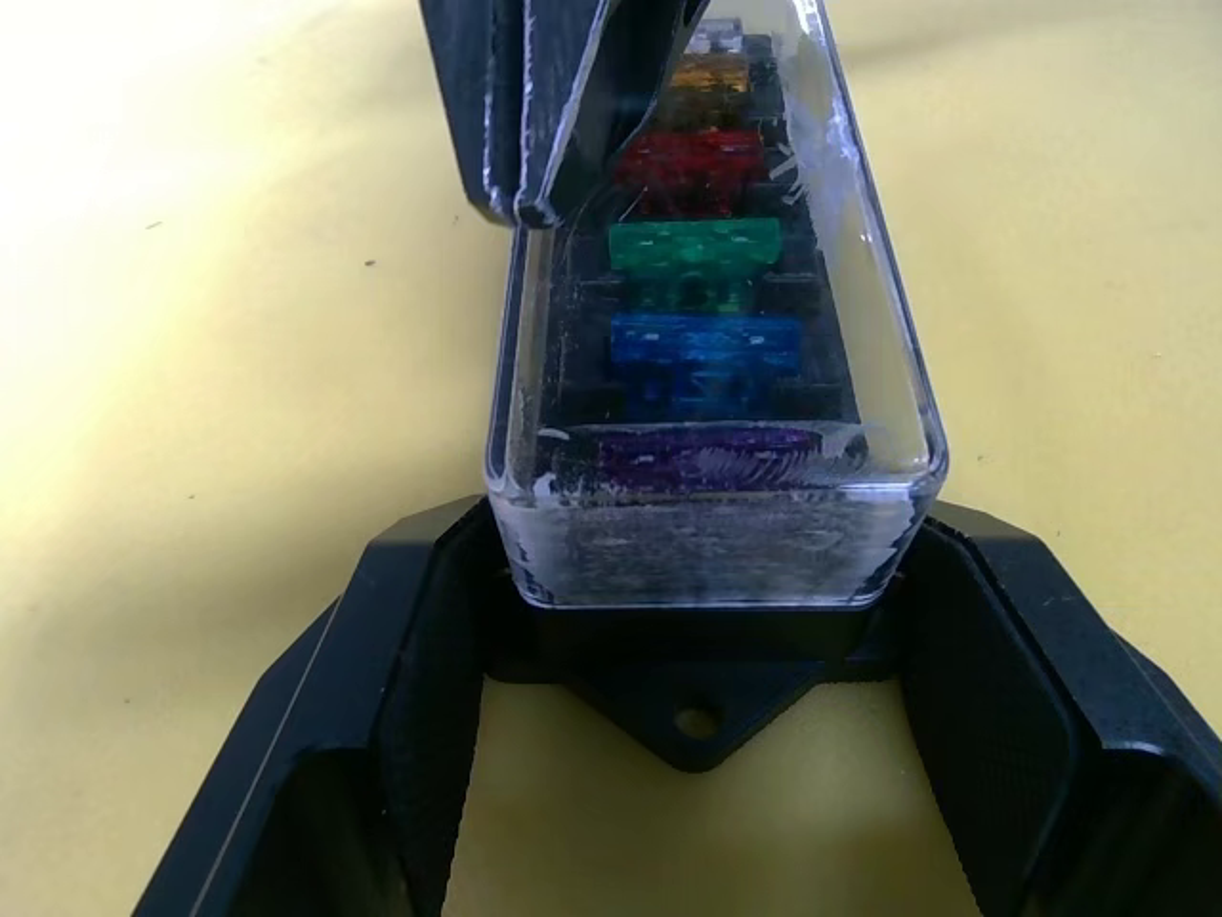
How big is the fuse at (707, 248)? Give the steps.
Actual size ≈ 1.9 cm
Edges: (610, 253), (780, 246)
Apparent size = √((780 - 610)² + (253 - 246)²) = 170 px
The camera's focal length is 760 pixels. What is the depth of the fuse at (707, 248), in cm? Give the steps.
Distance from the camera = focal length · actual size / apparent size = 760 · 1.9 / 170 = 8.5 cm
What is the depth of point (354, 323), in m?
0.136
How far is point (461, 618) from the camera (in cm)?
7.6
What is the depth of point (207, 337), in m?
0.139
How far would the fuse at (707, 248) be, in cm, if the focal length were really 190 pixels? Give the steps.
Distance from the camera = focal length · actual size / apparent size = 190 · 1.9 / 170 = 2.1 cm
